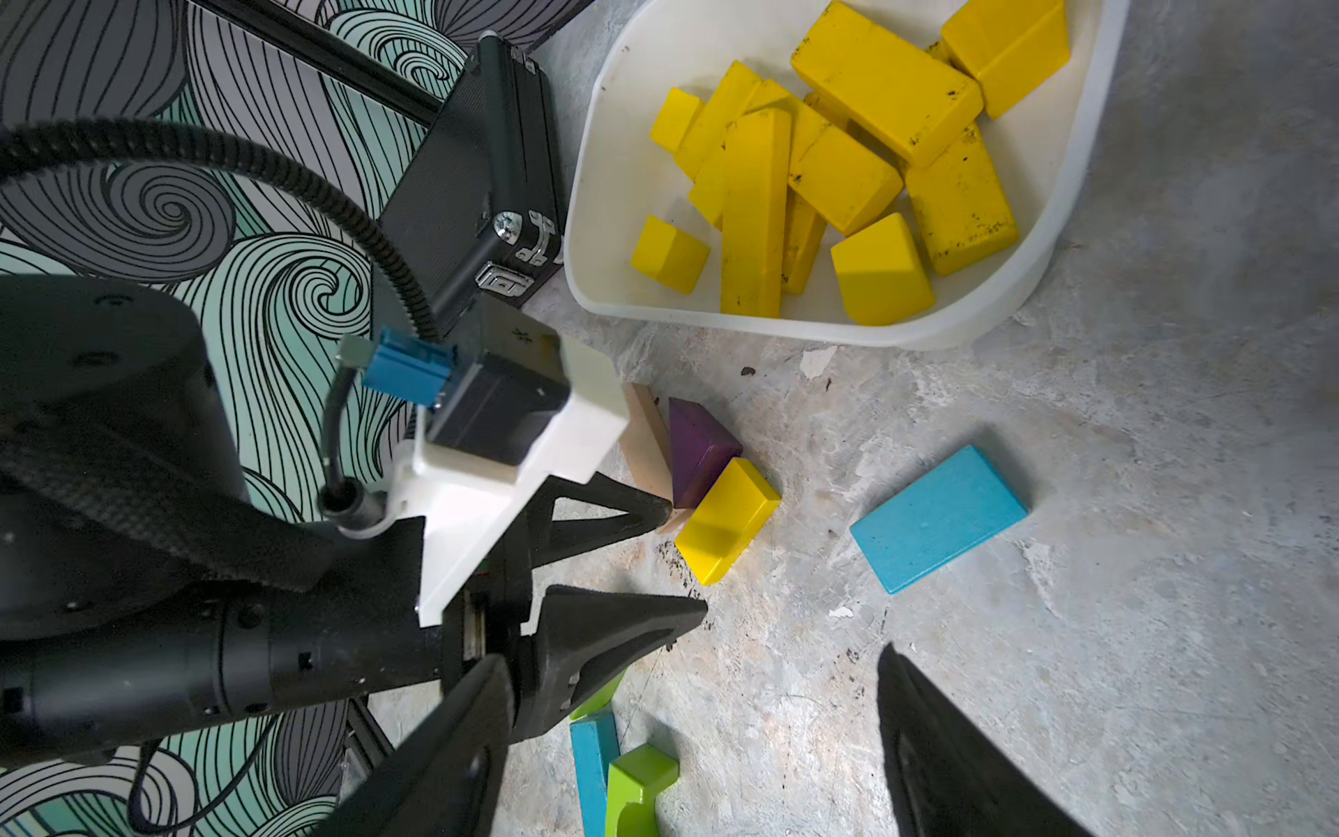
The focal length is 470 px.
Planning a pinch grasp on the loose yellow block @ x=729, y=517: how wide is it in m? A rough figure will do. 0.03
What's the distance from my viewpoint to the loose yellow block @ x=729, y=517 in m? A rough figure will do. 0.25
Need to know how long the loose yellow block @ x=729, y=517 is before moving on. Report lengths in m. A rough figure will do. 0.06
